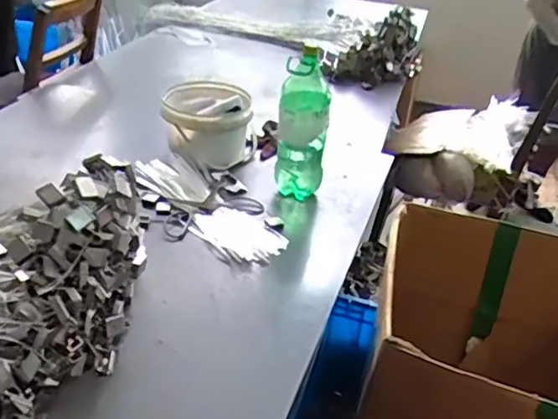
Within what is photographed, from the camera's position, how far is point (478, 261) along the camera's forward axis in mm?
1331

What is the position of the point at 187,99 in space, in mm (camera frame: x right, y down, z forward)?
(-230, -276, 1490)

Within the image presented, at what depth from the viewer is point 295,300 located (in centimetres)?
101.7

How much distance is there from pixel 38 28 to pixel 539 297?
1.575 metres

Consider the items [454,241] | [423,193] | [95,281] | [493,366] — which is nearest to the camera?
[95,281]

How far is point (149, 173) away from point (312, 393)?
619 mm

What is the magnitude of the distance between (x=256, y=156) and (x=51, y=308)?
84.4 centimetres

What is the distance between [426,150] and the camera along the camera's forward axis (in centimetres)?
187.7

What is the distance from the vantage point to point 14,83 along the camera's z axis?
2542 millimetres

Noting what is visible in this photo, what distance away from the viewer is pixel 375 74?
2180mm

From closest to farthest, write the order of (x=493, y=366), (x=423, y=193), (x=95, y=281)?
(x=95, y=281) < (x=493, y=366) < (x=423, y=193)

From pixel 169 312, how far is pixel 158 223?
0.903 ft

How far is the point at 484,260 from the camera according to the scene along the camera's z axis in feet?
4.388

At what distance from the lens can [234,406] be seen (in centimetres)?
79.9

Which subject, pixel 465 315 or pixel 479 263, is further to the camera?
pixel 465 315

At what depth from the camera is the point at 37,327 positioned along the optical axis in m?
0.701

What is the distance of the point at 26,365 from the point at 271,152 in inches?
35.44

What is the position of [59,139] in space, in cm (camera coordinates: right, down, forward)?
(-68.5, -21.9, 185.8)

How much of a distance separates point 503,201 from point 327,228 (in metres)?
0.972

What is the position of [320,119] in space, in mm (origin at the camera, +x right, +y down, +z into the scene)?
(84, -182, 1200)

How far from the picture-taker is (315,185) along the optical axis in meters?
1.272

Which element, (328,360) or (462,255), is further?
(328,360)

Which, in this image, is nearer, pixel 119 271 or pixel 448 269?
pixel 119 271
